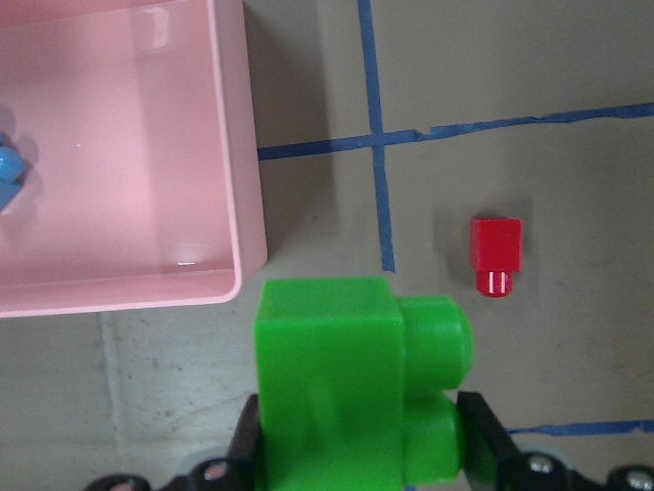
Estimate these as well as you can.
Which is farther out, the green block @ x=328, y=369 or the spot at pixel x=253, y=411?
the spot at pixel x=253, y=411

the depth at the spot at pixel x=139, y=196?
39.7 centimeters

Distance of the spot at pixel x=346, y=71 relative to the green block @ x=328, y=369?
30.4 centimeters

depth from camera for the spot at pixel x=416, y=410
13.4 centimeters

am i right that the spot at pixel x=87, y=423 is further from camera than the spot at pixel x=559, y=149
yes

